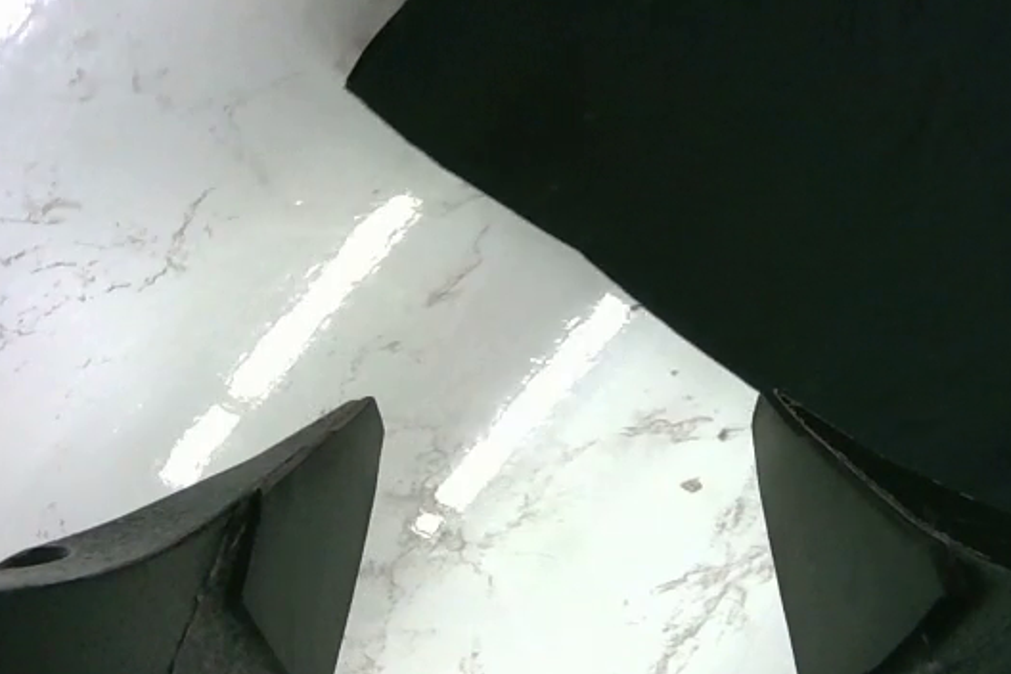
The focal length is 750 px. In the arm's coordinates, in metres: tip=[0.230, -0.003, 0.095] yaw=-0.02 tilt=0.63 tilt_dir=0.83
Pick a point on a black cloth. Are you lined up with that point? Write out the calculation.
Black cloth: pixel (812, 112)
Where the gripper would land if lowered straight down: (437, 277)
Offset right in the image ≈ 0.133 m
Offset up in the image ≈ 0.039 m
Image right, in the arm's axes = (cos(yaw), sin(yaw)) = (cos(-0.02), sin(-0.02)) = (1.000, -0.020)
Image up, in the arm's axes = (-sin(yaw), cos(yaw)) = (0.020, 1.000)
Move = offset right * image right + offset up * image up = 0.133 * (1.000, -0.020) + 0.039 * (0.020, 1.000) = (0.134, 0.036) m
Goal = tip + move = (0.230, -0.003) + (0.134, 0.036) = (0.364, 0.033) m
Length of the move = sqrt(0.134^2 + 0.036^2) = 0.139 m
Lined up (within 0.02 m)? 0.139 >= 0.02, so no
